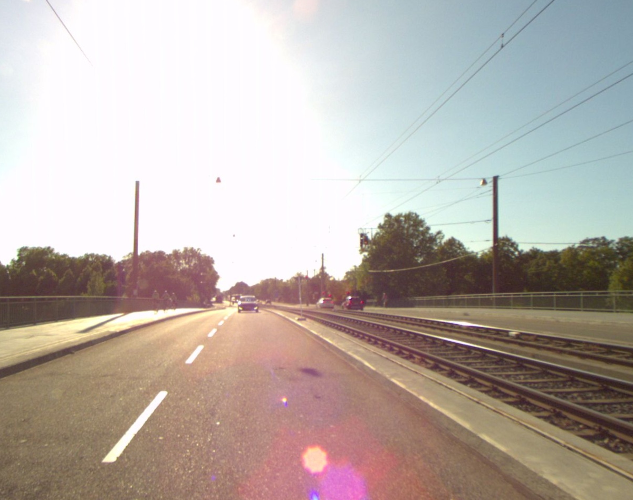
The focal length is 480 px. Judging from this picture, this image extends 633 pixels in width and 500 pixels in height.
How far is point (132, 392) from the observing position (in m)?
7.39

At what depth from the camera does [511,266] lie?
8108 centimetres

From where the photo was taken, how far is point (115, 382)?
320 inches

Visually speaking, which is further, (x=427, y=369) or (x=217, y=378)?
(x=427, y=369)

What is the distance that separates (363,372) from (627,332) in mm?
15207

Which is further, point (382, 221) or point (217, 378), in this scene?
point (382, 221)

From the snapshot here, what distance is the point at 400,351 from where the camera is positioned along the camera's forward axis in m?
10.9

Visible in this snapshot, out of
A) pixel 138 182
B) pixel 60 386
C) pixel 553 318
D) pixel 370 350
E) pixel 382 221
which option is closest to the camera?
pixel 60 386

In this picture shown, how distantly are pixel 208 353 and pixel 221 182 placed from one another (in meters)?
15.5

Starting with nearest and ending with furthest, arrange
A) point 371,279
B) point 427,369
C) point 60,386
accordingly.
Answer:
point 60,386, point 427,369, point 371,279

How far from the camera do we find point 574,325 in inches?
901

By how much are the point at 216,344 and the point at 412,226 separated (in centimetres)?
6518

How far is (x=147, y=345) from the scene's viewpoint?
45.3 feet

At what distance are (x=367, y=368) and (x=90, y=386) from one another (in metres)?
4.90

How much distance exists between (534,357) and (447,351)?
2.18 meters

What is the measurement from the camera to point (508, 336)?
601 inches

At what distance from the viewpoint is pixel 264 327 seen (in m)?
20.0

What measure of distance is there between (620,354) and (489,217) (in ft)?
112

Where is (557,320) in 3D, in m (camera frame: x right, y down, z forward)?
(12.04, 3.66, 26.54)

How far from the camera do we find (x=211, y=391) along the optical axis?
24.6ft

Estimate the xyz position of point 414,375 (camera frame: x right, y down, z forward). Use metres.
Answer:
(1.50, 2.01, 7.84)

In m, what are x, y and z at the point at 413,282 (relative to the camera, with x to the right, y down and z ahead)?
(13.08, 4.71, 70.59)

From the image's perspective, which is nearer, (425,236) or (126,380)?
(126,380)
